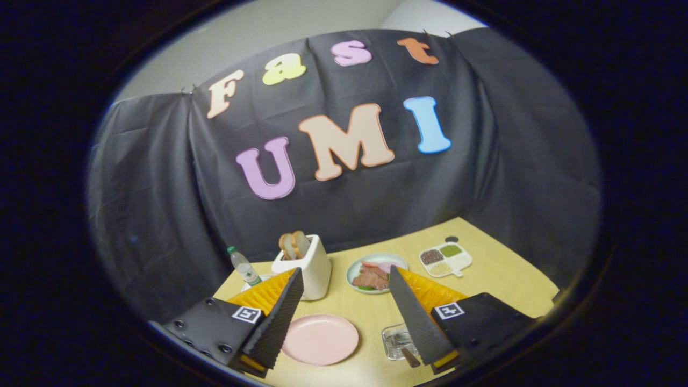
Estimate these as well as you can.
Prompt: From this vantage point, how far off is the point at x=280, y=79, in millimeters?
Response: 600

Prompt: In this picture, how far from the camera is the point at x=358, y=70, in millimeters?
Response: 592

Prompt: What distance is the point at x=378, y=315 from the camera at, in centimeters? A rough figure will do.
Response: 37

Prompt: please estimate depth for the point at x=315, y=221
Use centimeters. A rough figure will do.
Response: 81

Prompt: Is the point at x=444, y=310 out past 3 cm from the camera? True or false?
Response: true

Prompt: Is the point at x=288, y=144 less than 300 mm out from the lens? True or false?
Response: false

